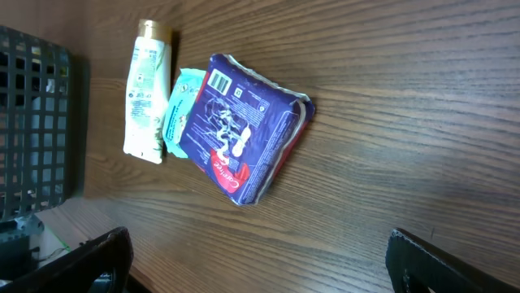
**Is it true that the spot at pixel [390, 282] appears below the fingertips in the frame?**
yes

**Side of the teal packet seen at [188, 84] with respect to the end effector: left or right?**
left

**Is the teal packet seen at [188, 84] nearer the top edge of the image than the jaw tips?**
yes

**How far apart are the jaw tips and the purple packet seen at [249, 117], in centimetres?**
17.8 centimetres

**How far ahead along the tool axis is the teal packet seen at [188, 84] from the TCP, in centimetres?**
29.1 centimetres

